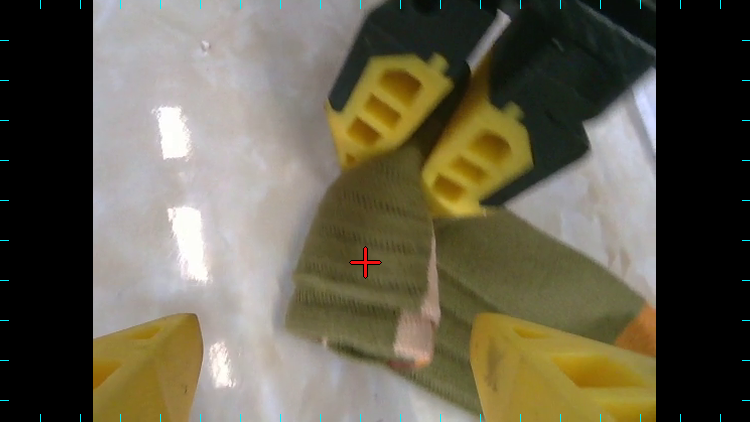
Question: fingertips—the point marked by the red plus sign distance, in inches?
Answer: 0.9 inches

